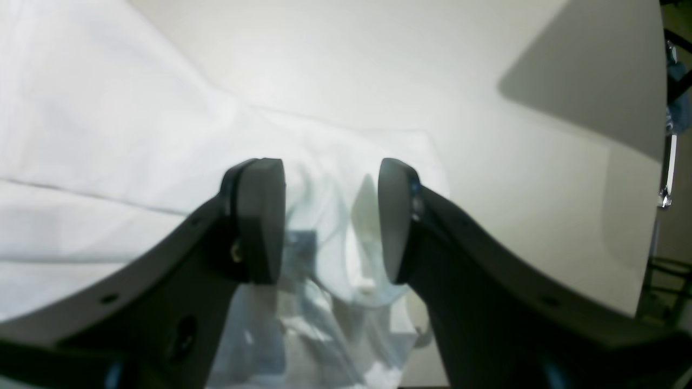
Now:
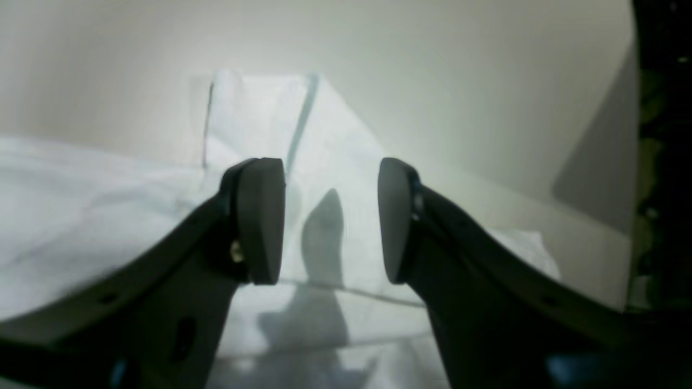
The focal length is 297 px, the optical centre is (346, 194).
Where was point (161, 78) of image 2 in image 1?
out of view
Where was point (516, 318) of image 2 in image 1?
on the gripper
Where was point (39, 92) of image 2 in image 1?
out of view
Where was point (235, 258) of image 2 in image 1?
on the gripper
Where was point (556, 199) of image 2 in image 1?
[504, 98]
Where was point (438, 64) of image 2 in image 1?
out of view
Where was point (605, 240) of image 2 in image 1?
[603, 163]
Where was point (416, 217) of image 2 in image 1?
on the gripper
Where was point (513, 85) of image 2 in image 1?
out of view
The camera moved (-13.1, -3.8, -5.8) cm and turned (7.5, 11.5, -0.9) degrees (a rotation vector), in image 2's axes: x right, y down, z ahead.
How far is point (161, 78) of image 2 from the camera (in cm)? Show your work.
Match in image 1: out of view, so can't triangulate
Depth by eye ≈ 12.9 cm
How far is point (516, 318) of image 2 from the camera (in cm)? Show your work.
Match in image 1: it moves with the camera, so can't triangulate
Depth by eye ≈ 5.4 cm
